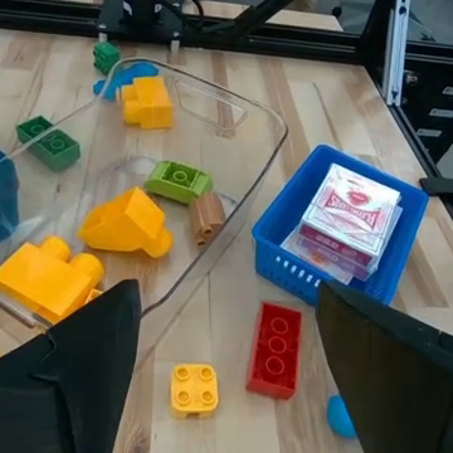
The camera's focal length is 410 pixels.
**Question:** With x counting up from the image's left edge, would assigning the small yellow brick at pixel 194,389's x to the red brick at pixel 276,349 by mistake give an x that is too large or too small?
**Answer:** too small

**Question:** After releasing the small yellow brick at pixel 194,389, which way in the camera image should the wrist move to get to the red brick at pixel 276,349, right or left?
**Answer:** right

